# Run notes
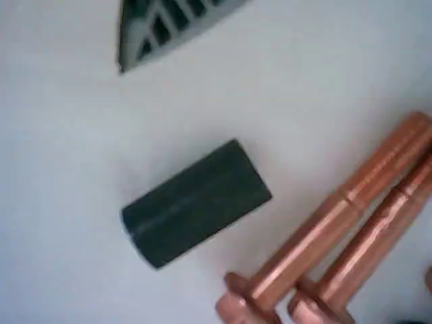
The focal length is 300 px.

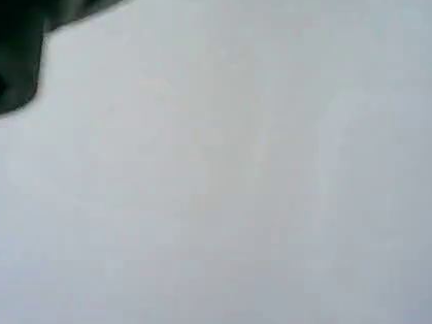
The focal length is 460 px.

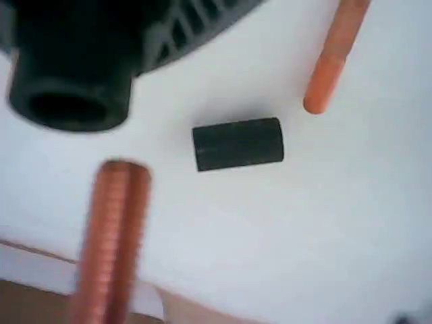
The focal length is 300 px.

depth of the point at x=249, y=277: 19.4 centimetres
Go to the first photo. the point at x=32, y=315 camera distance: 15.4 centimetres
